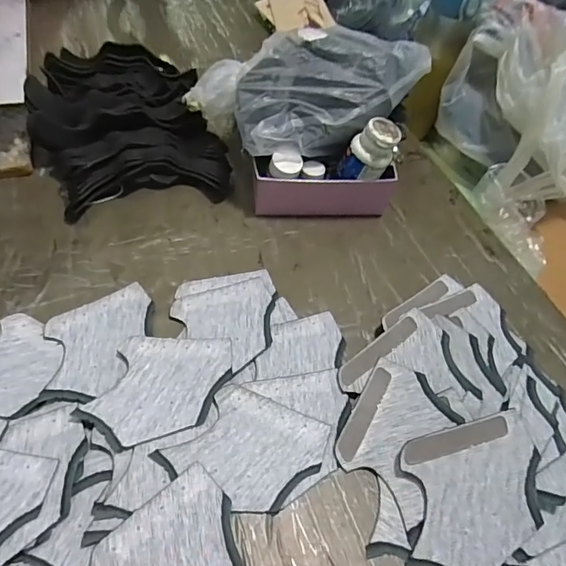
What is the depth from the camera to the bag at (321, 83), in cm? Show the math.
Edge pixels: (242, 74), (428, 73)
True span across the line of sight ≈ 21.5 cm
Span in pixels = √((428 - 242)² + (74 - 73)²) = 186 px
Focal length ≈ 470 px
Distance = focal length · true span / span in pixels = 470 · 21.5 / 186 = 54.3 cm
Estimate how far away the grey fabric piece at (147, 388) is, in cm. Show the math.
Edge pixels: (72, 415), (230, 342)
True span across the line of sight ≈ 16.0 cm
Span in pixels = √((230 - 72)² + (415 - 342)²) = 174 px
Distance = focal length · true span / span in pixels = 470 · 16.0 / 174 = 43.2 cm
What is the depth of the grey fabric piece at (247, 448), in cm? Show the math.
Edge pixels: (232, 510), (322, 422)
True span across the line of sight ≈ 10.8 cm
Span in pixels = √((322 - 232)² + (510 - 422)²) = 126 px
Distance = focal length · true span / span in pixels = 470 · 10.8 / 126 = 40.3 cm
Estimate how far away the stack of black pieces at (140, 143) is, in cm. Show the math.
Edge pixels: (30, 147), (227, 147)
True span across the line of sight ≈ 26.3 cm
Span in pixels = 227 - 30 = 197 px
Distance = focal length · true span / span in pixels = 470 · 26.3 / 197 = 62.7 cm
